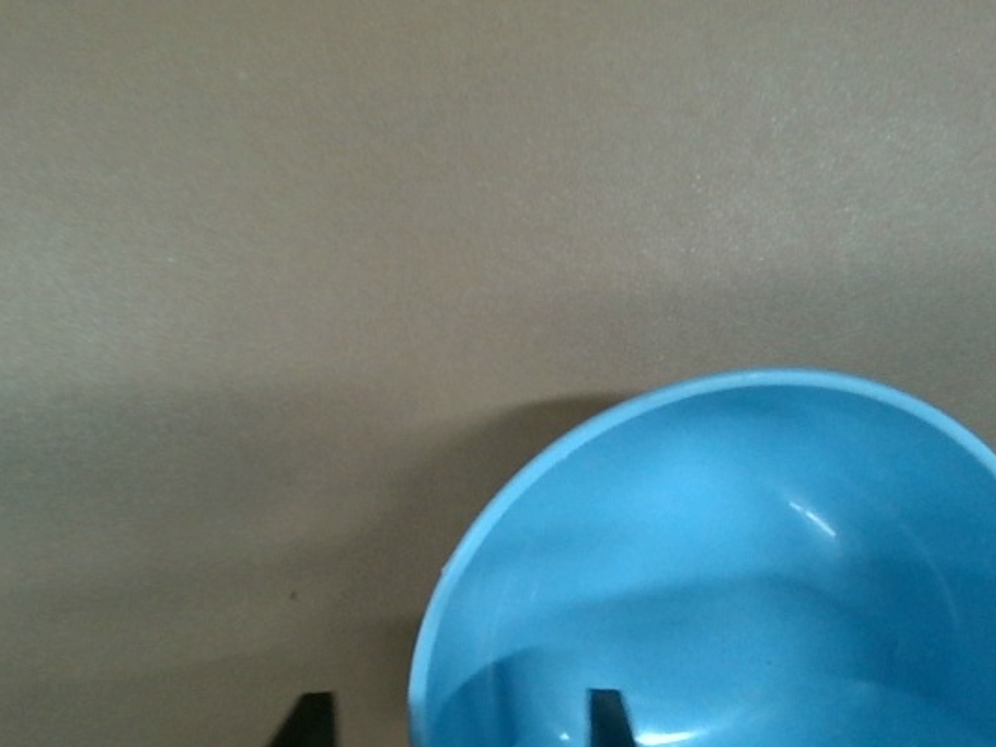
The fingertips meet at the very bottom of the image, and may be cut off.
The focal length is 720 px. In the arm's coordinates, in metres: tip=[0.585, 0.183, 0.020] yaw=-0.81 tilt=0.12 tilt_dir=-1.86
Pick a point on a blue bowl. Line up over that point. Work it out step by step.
Blue bowl: at (809, 575)
Where the gripper would land: (462, 726)
Error right in the image ≈ 0.089 m
Error up in the image ≈ 0.026 m
Image right, in the arm's axes = (cos(yaw), sin(yaw)) = (cos(-0.81), sin(-0.81)) = (0.689, -0.724)
Image up, in the arm's axes = (-sin(yaw), cos(yaw)) = (0.724, 0.689)
Move = error right × image right + error up × image up = 0.089 × (0.689, -0.724) + 0.026 × (0.724, 0.689) = (0.080, -0.047) m
Goal = tip + move = (0.585, 0.183) + (0.080, -0.047) = (0.665, 0.136) m
Length of the move = √(0.080² + (-0.047)²) = 0.093 m
Lined up already (within 0.02 m)? 0.093 ≥ 0.02, so no
